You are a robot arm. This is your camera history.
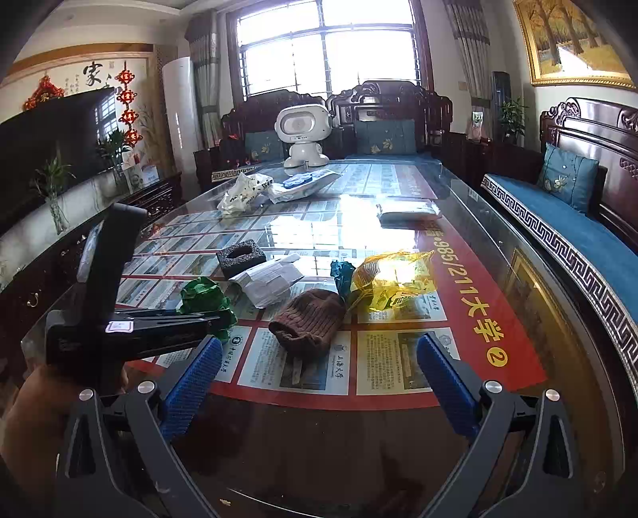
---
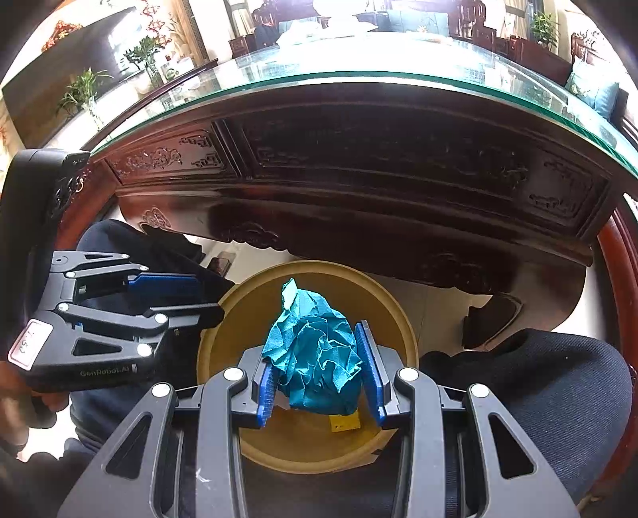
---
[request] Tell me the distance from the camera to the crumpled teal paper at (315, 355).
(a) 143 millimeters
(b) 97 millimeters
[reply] (b)
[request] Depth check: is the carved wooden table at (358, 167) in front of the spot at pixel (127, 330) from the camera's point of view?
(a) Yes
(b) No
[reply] (b)
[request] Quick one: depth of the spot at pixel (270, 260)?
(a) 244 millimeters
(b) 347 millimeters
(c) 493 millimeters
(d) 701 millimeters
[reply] (d)
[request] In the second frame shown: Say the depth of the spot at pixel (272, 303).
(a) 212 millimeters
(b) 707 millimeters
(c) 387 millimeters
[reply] (c)
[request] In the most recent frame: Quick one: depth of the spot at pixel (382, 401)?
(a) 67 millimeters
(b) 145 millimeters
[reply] (a)
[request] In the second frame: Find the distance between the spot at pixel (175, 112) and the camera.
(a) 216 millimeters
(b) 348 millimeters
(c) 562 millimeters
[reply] (a)
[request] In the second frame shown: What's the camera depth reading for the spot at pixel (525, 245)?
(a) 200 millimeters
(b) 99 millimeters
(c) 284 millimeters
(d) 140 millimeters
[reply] (a)
